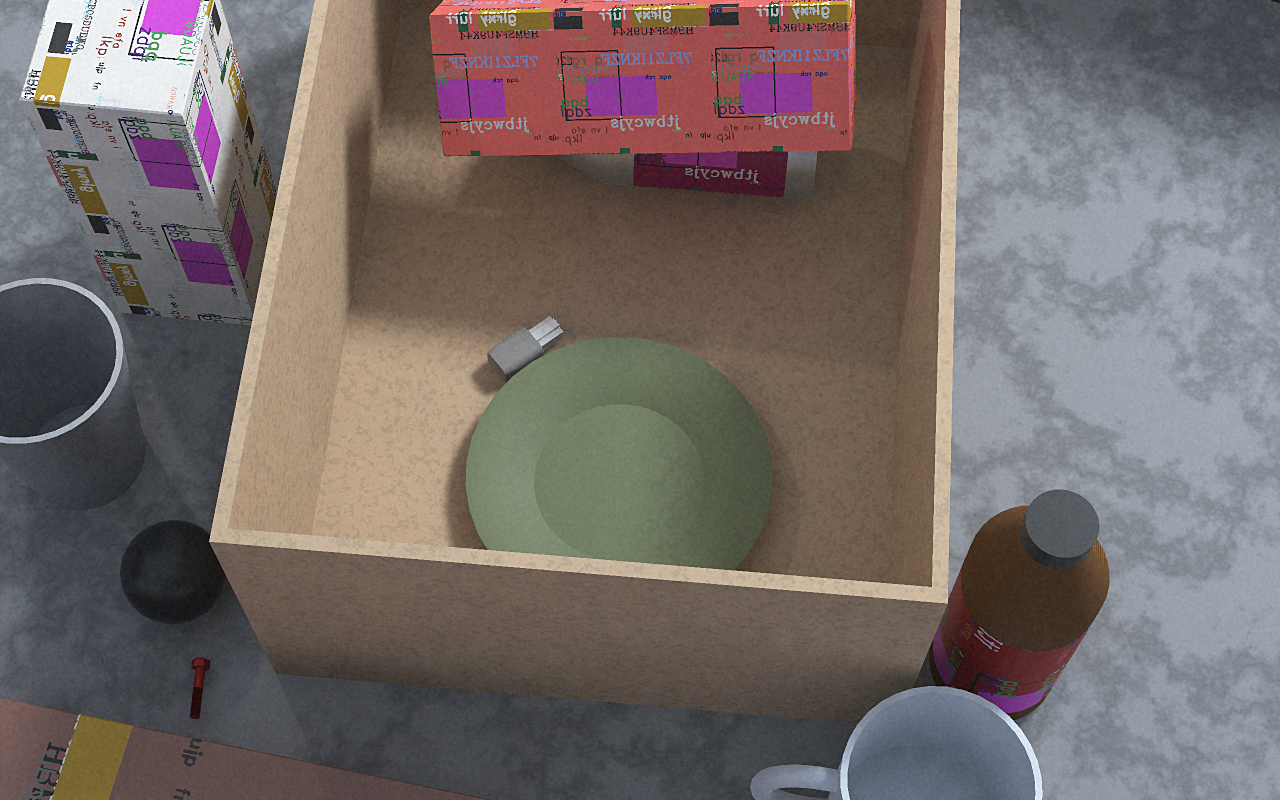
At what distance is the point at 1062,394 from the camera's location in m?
1.03

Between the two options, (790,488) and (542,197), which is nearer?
(790,488)

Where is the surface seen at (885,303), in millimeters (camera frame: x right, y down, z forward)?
(129, -51, 1054)

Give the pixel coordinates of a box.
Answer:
(155,152)

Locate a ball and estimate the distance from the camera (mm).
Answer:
(172, 572), 938 mm

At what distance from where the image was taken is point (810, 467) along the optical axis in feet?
3.32

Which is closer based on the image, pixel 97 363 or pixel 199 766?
pixel 199 766

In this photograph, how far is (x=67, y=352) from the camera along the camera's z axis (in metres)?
0.99

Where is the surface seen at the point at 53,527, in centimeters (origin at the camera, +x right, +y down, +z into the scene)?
(-29.3, 6.4, 100.0)

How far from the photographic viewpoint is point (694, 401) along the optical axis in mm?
1017

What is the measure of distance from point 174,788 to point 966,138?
544mm

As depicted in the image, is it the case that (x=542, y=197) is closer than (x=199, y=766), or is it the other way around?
(x=199, y=766)

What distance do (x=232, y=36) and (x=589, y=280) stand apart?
0.26 meters

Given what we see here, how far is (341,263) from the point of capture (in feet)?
3.34

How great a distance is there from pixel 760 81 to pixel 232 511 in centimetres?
32.7

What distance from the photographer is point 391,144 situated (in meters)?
1.10

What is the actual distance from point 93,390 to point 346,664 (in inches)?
7.94

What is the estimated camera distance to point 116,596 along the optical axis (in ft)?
3.23

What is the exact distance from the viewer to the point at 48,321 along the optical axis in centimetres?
96.3
